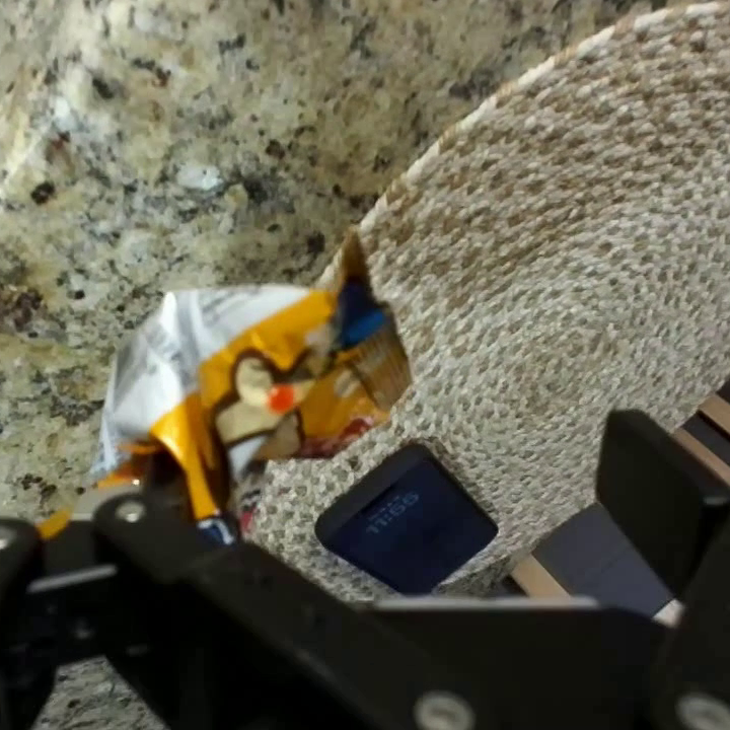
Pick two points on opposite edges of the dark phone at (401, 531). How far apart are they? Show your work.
Real size ≈ 7.4 cm
Edge pixels: (358, 569), (458, 482)
Size in the image = √((458 - 358)² + (569 - 482)²) = 133 px
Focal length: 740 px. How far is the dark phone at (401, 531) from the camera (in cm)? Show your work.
Distance = focal length × real size / size in the image = 740 × 7.4 / 133 = 41.2 cm
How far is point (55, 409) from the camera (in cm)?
26.8
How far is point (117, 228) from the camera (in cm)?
23.3
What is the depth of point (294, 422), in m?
0.15
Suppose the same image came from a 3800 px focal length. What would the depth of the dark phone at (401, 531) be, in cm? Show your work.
Distance = focal length × real size / size in the image = 3800 × 7.4 / 133 = 211.4 cm
